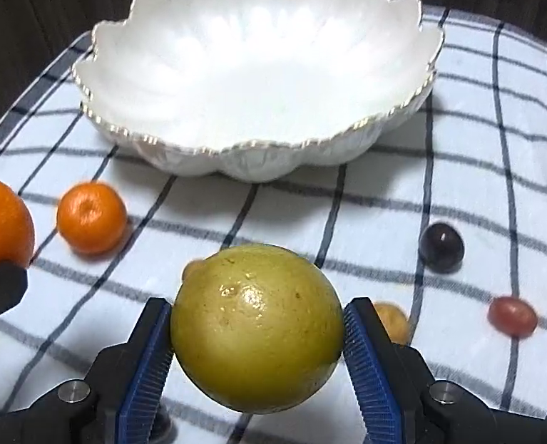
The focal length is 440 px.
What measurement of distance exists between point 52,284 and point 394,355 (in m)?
0.241

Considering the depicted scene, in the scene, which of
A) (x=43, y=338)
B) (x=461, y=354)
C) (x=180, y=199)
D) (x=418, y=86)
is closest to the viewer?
(x=461, y=354)

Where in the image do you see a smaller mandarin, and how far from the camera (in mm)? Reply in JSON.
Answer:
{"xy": [89, 217], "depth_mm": 253}

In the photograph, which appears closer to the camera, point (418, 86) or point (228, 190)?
point (418, 86)

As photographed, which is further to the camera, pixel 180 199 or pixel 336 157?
pixel 180 199

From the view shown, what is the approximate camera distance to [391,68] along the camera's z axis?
0.334 meters

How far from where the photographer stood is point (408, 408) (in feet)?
0.237

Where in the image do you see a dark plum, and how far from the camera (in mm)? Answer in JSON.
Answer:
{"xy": [441, 247], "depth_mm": 232}

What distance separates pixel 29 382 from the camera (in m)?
0.215

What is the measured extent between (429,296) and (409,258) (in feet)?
0.091

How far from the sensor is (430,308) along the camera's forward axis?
22.8 centimetres

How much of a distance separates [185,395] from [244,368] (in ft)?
0.441

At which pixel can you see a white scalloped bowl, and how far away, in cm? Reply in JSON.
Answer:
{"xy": [124, 70], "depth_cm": 34.7}

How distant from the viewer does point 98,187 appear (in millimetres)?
263

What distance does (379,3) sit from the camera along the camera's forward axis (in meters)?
0.351

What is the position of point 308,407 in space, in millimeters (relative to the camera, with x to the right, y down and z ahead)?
(18, 91, 203)

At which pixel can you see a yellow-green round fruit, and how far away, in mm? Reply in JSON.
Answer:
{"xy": [257, 326], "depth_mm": 97}

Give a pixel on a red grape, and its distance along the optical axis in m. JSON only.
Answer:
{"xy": [512, 315], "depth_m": 0.204}

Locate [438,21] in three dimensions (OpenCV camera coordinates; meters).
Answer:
(0.180, -0.212, 0.416)

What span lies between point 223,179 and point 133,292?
4.03 inches

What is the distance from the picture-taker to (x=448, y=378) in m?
0.202

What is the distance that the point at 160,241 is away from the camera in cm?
27.6
